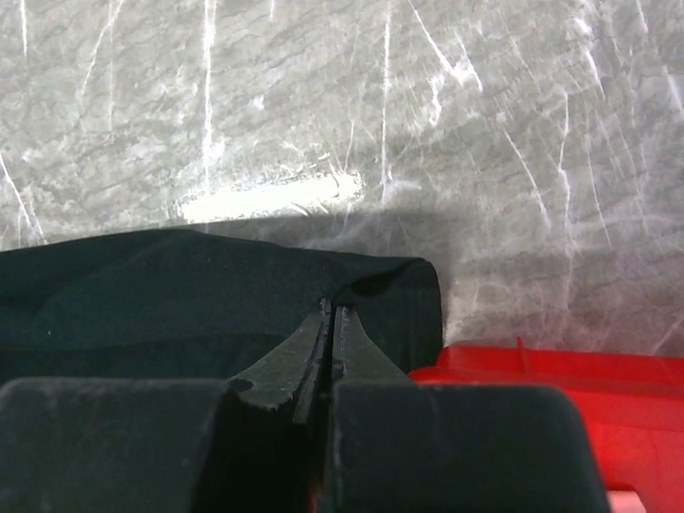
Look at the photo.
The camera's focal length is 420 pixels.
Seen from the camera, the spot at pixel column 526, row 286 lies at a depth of 232 mm.
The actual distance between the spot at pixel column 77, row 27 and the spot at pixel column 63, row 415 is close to 335 mm.
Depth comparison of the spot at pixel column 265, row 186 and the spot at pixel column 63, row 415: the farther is the spot at pixel column 265, row 186.
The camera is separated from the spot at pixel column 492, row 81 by 215 mm.
